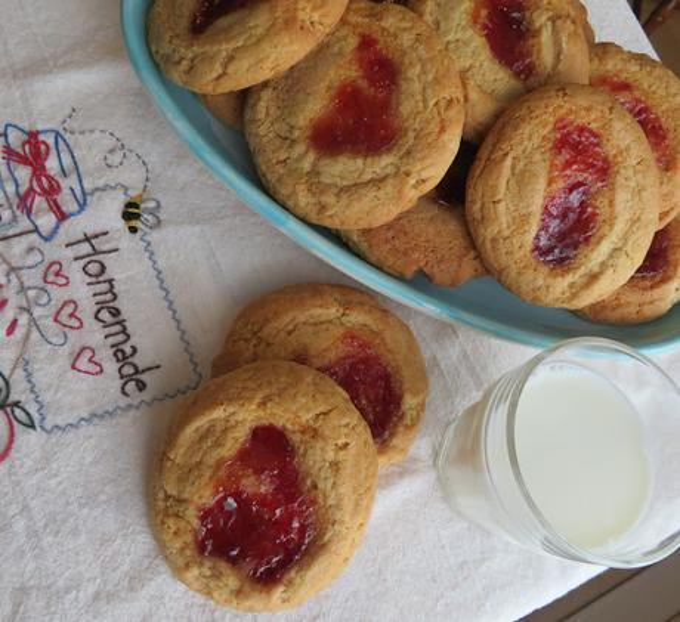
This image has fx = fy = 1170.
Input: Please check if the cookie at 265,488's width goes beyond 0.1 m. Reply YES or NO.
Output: NO.
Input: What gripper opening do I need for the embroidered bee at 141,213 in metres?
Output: Looks like 0.015 m.
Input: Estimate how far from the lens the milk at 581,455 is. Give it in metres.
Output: The camera is 0.390 m from the milk at 581,455.
